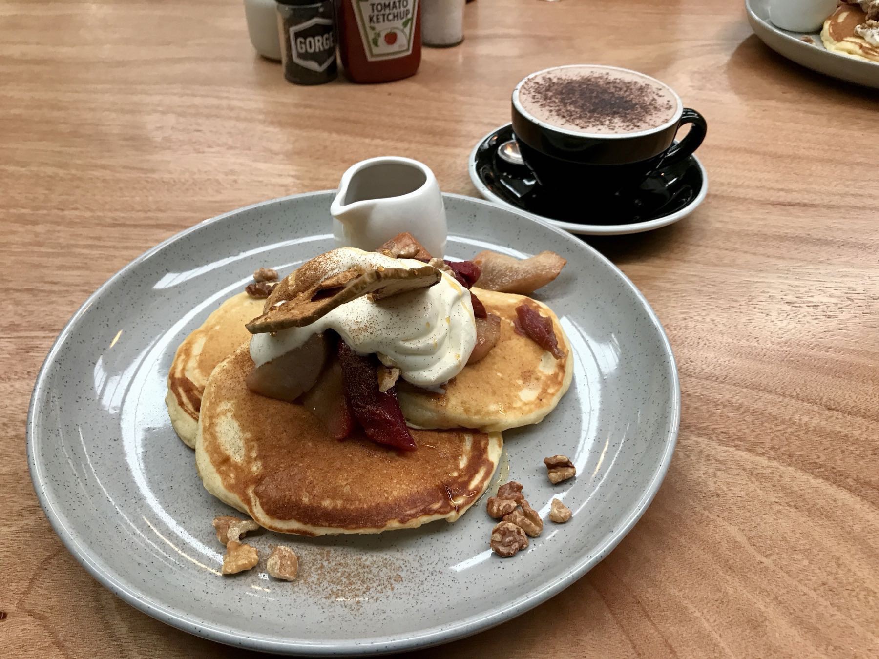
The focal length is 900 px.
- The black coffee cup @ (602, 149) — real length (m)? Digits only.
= 0.106
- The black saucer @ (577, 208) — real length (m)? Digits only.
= 0.142
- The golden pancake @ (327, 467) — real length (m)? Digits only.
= 0.127
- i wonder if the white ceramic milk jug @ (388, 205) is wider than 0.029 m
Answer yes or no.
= Yes.
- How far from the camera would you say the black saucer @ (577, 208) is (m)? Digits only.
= 0.550
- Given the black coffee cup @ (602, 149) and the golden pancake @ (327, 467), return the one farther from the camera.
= black coffee cup
